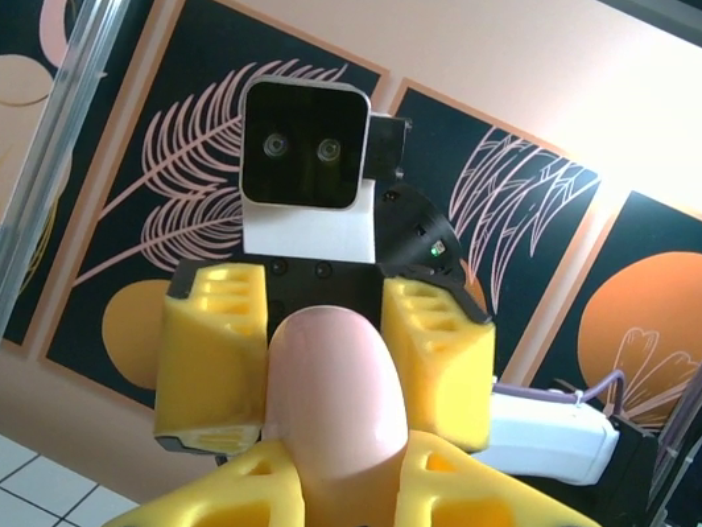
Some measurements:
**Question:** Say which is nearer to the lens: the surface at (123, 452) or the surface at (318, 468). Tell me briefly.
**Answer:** Going with the surface at (318, 468).

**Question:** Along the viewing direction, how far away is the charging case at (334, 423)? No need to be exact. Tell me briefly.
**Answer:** About 8 centimeters from the camera.

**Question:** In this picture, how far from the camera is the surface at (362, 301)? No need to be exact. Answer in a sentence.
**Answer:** It's about 19 centimeters away.

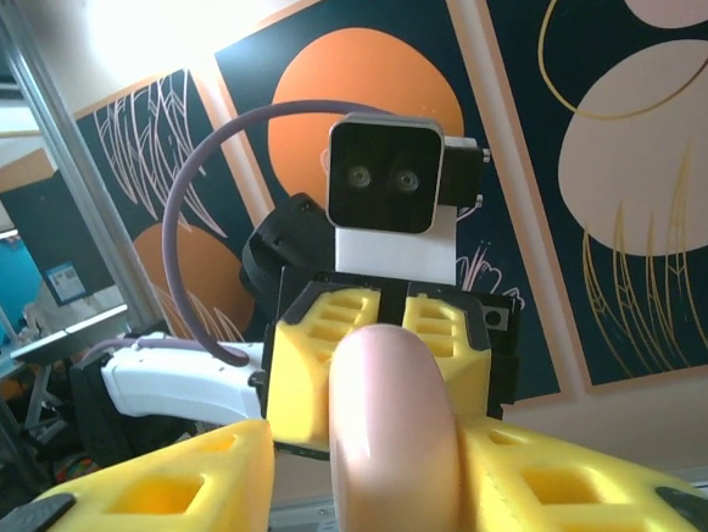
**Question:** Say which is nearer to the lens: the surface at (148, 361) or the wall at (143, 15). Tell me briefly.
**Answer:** Going with the surface at (148, 361).

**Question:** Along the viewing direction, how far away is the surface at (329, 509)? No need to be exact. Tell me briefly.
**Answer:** About 79 centimeters from the camera.

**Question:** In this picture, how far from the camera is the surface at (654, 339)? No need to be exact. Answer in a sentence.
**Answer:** It's about 65 centimeters away.

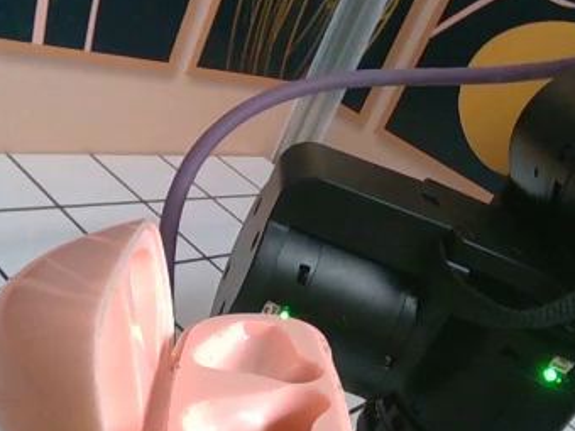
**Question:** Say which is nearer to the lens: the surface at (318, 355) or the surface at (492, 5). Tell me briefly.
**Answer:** Going with the surface at (318, 355).

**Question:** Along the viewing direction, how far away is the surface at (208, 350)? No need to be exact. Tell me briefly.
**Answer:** About 9 centimeters from the camera.

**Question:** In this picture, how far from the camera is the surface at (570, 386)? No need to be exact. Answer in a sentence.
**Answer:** It's about 21 centimeters away.

